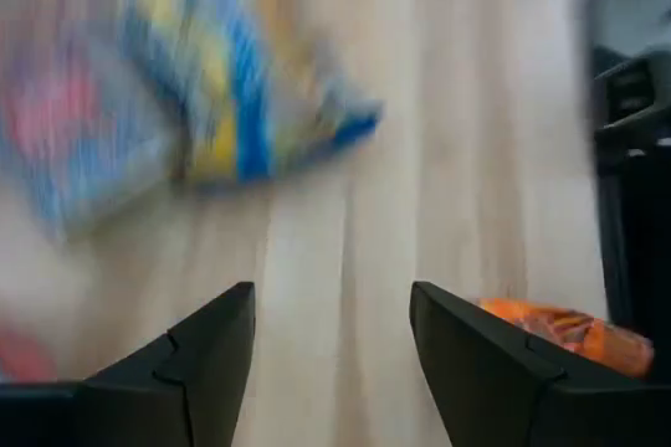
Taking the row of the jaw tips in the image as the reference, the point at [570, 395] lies below it.
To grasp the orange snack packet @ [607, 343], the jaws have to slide right.
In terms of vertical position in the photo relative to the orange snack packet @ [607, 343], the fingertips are further up.
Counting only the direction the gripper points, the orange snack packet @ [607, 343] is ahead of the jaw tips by 82 millimeters.
